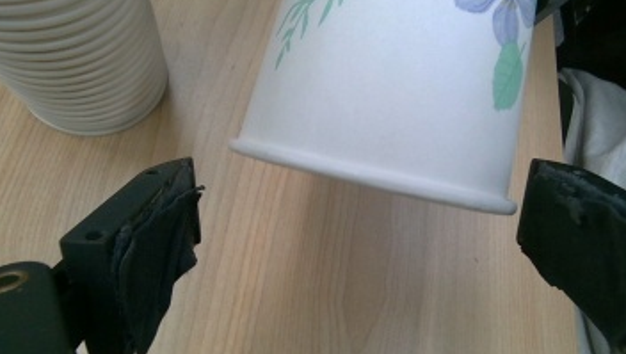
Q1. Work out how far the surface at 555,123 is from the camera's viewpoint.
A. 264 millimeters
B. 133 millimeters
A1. A

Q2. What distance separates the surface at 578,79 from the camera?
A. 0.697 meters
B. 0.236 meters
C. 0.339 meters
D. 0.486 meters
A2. C

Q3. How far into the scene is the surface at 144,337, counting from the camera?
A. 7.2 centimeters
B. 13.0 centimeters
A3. A

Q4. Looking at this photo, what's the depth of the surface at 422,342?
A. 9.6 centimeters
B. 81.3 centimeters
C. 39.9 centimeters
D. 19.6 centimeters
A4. D

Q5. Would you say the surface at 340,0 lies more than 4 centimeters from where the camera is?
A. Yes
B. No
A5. A

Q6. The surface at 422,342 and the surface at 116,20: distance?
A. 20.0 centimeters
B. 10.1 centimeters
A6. A

